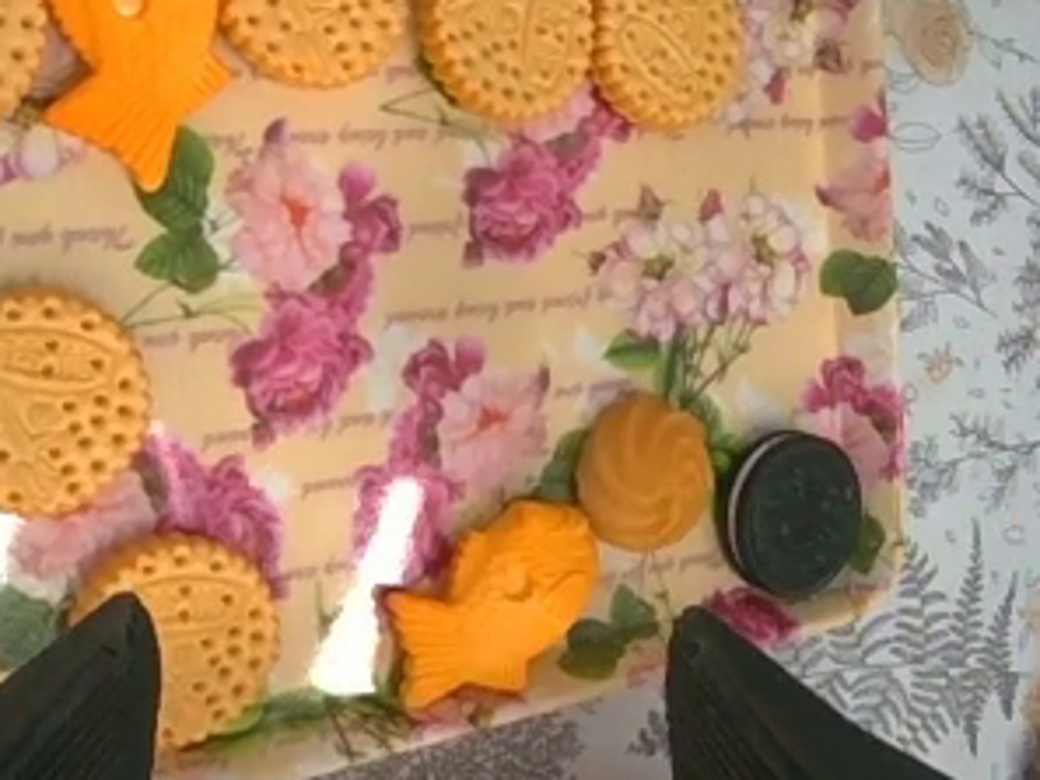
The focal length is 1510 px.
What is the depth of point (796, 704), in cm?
11.6
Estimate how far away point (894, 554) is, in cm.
44.1
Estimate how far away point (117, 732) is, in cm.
13.0
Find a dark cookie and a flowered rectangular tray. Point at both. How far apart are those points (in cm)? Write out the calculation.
Dark cookie: at (796, 491), depth ≈ 42.1 cm
Flowered rectangular tray: at (393, 278), depth ≈ 36.5 cm
Difference in the image plane ≈ 12.3 cm
Depth difference = 42.1 - 36.5 = 5.6 cm
Total distance = sqrt(difference in the image plane^2 + depth difference^2) = sqrt(12.3^2 + 5.6^2) = 13.5 cm
